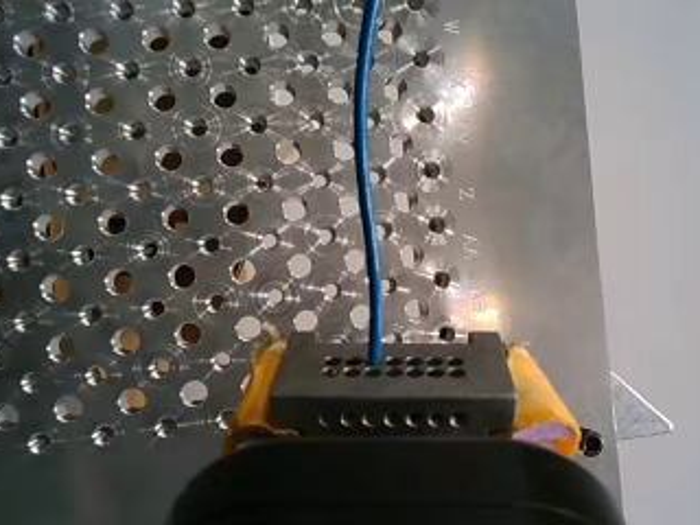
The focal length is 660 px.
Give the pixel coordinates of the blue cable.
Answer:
(366, 187)

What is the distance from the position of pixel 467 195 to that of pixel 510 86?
44 millimetres

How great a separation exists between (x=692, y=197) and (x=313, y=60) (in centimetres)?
16.4

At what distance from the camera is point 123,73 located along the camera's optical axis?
0.23 m

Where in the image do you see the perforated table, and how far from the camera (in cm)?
(82, 219), 22.4 cm

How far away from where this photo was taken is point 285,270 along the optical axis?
231 millimetres

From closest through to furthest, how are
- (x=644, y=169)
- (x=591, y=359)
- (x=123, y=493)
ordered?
(x=123, y=493) → (x=591, y=359) → (x=644, y=169)

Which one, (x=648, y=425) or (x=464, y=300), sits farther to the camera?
(x=648, y=425)

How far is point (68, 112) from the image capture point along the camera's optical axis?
0.737ft

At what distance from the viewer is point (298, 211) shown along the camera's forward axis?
23.3cm

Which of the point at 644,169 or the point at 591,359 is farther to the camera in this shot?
the point at 644,169

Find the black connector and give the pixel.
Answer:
[392,392]

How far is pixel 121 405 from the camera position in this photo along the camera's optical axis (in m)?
0.22

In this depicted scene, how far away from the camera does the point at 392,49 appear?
23.8cm

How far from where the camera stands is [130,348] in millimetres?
224

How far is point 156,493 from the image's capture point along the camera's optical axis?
0.735ft

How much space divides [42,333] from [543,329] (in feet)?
0.57

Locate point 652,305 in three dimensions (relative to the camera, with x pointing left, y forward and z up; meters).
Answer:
(-0.125, 0.265, -0.018)

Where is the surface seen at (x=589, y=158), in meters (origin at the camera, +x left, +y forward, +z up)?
(-0.090, 0.245, 0.039)
